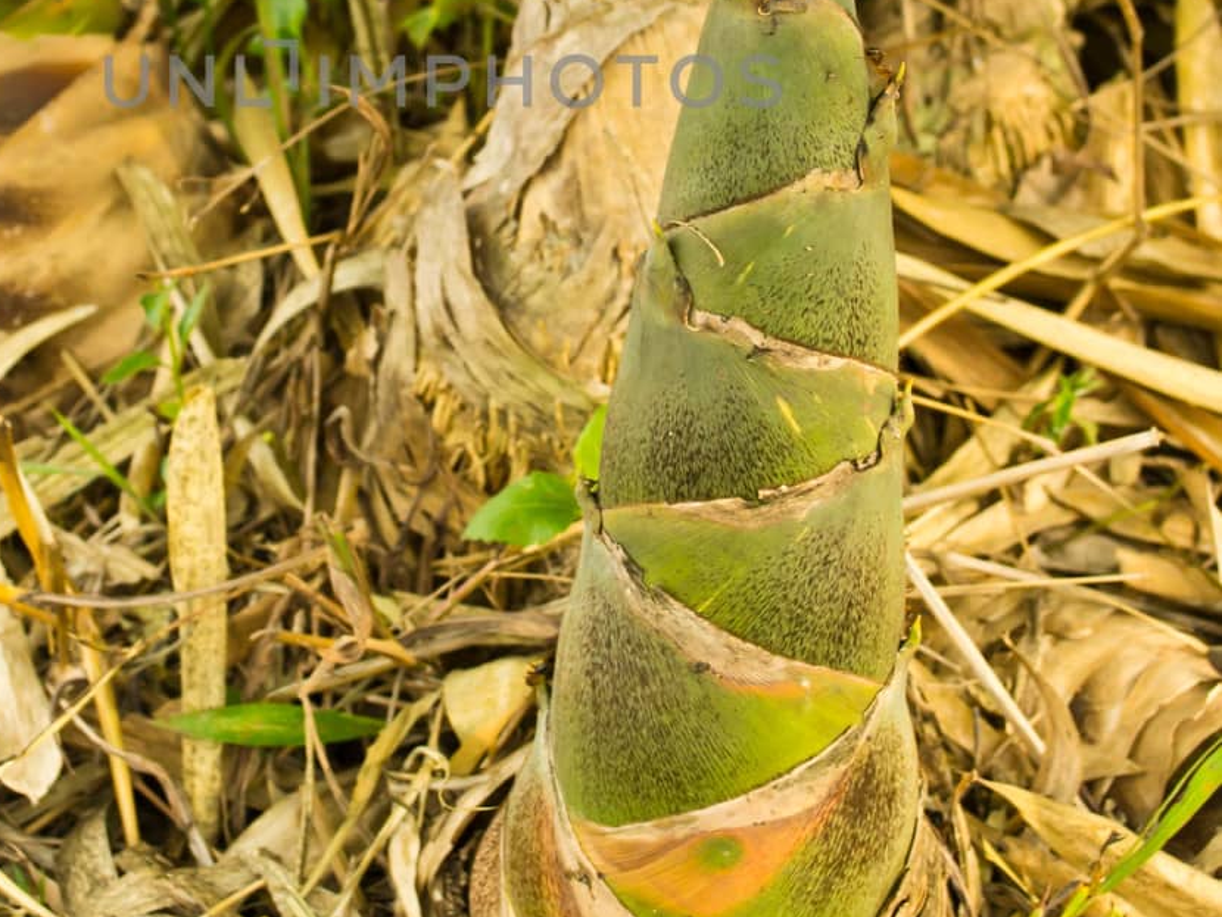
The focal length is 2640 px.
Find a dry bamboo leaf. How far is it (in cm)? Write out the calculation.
Position in the image: (198, 574)
Edges: (198, 386), (208, 833)
Size in pixels = √((208 - 198)² + (833 - 386)²) = 447 px
Physical size ≈ 17.8 cm
Distance = focal length × physical size / size in pixels = 2640 × 17.8 / 447 = 105.1 cm
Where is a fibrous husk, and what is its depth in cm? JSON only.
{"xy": [585, 97], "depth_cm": 103.7}
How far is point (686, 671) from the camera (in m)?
0.80
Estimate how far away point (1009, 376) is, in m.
1.13
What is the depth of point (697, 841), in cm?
80.9
